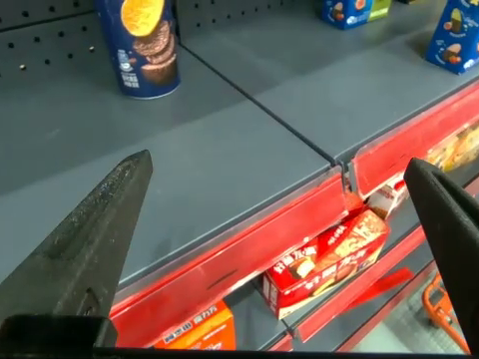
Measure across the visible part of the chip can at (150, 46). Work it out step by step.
Actual span ≈ 5.8 cm
Edge pixels: (109, 50), (175, 44)
Span in the image = sqrt((175 - 109)^2 + (50 - 44)^2) = 66 px
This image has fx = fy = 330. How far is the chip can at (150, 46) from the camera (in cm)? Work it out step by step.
Depth = focal length * actual span / span in the image = 330 * 5.8 / 66 = 29.0 cm
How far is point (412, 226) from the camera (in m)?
0.772
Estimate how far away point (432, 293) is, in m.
1.056
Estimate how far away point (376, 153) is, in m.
0.288
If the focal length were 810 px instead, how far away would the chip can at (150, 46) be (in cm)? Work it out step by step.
Depth = focal length * actual span / span in the image = 810 * 5.8 / 66 = 71.2 cm
